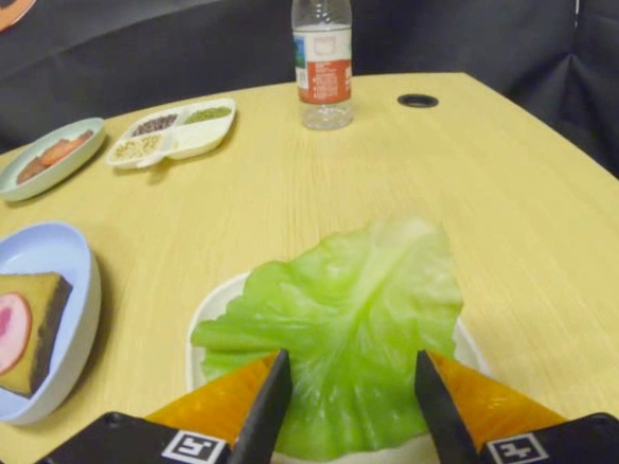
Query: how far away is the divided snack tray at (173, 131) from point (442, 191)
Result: about 33.3 cm
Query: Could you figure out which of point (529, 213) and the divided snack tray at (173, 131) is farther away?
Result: the divided snack tray at (173, 131)
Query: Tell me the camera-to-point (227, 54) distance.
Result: about 59.1 cm
